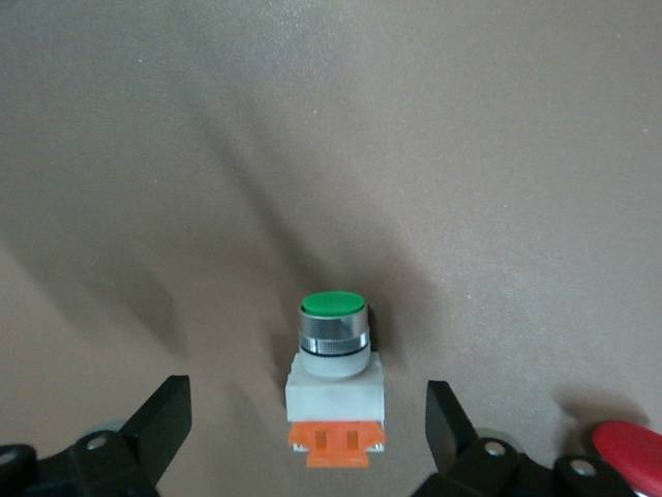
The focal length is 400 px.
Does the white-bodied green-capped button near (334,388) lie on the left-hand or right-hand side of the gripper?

right

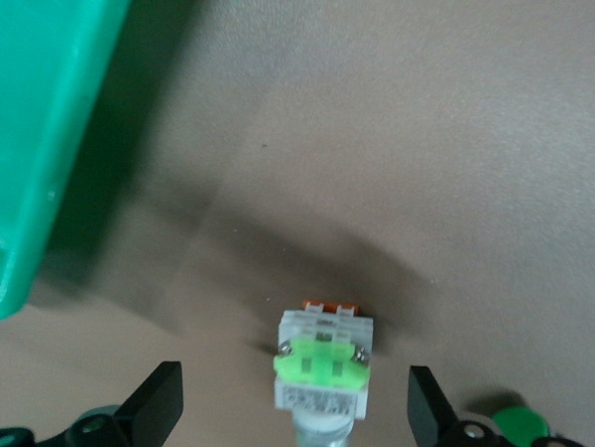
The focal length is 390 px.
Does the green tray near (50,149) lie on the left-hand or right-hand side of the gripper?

left

